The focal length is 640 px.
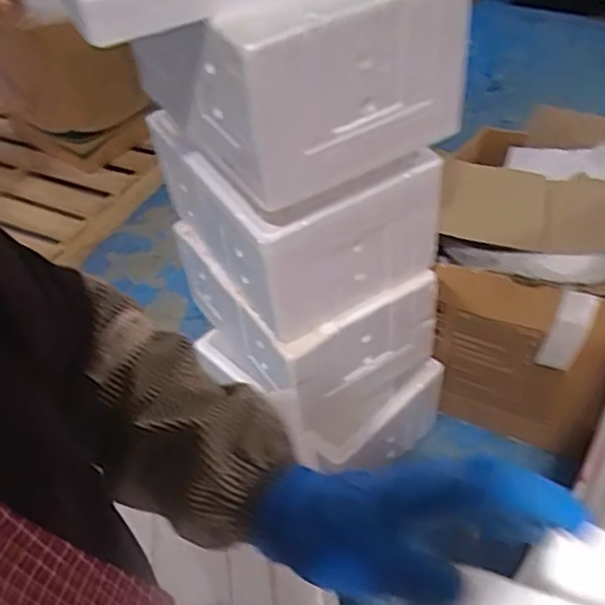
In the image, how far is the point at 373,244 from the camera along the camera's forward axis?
116.3 centimetres

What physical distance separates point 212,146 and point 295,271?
24.4 centimetres

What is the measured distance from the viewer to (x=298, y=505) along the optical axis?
1.152ft

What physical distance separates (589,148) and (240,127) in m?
1.09

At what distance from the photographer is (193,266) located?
148.6 cm

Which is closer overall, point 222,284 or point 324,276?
point 324,276

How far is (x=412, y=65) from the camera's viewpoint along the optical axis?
0.92 meters

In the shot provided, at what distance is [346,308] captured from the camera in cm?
122.1

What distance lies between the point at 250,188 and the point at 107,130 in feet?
5.62

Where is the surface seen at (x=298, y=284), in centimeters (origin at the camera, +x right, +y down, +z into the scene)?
(-0.7, -3.2, 110.5)

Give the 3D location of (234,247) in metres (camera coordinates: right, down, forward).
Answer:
(-0.123, -0.100, 1.169)

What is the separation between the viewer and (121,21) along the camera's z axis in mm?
878

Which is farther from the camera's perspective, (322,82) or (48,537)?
(322,82)

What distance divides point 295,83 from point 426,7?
0.24 metres

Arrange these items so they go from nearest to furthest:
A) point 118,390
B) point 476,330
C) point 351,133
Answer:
point 118,390
point 351,133
point 476,330

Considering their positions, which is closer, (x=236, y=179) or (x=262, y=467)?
(x=262, y=467)

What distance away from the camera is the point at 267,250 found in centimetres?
102.5

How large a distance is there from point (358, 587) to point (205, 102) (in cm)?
80.6

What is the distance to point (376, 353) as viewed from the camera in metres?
1.33

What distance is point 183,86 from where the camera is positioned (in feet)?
3.40

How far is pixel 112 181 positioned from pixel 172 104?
4.896 ft

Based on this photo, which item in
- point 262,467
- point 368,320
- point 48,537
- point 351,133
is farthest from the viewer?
point 368,320

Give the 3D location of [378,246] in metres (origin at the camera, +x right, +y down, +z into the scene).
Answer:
(0.138, -0.102, 1.173)
